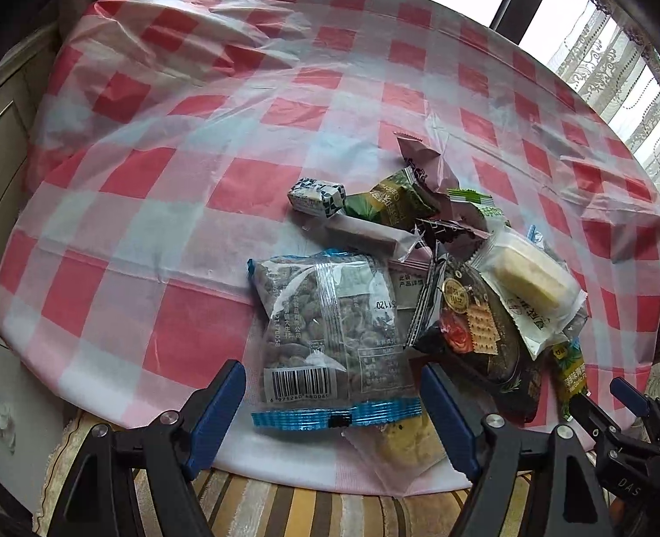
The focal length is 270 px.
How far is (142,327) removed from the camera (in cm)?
12.6

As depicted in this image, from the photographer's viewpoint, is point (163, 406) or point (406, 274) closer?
point (163, 406)

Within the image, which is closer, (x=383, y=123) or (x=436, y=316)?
(x=436, y=316)

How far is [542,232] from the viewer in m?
0.234

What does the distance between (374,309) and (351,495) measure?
0.098 meters

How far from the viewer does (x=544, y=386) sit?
14.8 centimetres

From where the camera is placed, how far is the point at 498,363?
116mm

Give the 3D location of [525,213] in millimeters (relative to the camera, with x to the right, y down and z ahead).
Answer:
(218, -66, 240)

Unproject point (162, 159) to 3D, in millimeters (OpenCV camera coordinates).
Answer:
(-144, -97, 187)

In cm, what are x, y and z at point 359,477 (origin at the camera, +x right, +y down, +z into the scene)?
(1.5, 10.3, 10.4)

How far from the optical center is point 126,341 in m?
0.120

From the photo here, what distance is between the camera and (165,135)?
0.661ft

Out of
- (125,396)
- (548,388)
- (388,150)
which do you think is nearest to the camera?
(125,396)

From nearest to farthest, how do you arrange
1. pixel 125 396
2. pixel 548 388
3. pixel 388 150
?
pixel 125 396, pixel 548 388, pixel 388 150

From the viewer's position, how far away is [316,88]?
27.5cm

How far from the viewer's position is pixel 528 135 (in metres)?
0.311

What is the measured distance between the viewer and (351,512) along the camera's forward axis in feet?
0.282

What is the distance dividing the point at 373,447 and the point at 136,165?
0.894 feet

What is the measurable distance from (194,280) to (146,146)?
162 mm

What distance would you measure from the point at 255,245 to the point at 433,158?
16.6 centimetres

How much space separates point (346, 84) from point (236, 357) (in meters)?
0.334

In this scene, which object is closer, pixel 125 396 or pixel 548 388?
pixel 125 396

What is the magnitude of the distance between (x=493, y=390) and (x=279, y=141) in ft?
0.797
